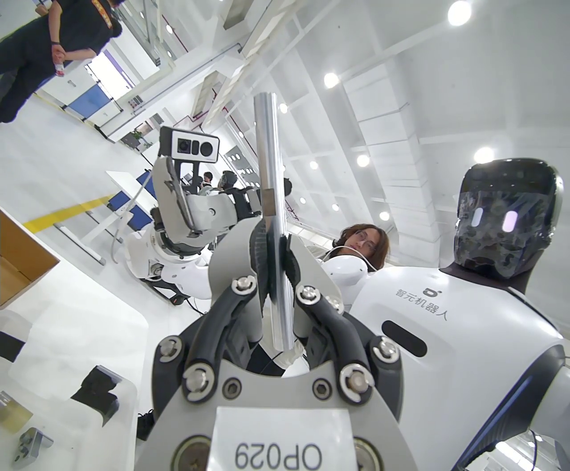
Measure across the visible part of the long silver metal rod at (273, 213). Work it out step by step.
Physical span: about 14.9 cm
Opposite edges: (264, 92), (285, 350)
Span in the image = sqrt((285 - 264)^2 + (350 - 92)^2) = 259 px
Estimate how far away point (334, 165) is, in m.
5.395
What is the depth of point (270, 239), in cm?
12.0
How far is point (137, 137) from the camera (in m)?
5.757
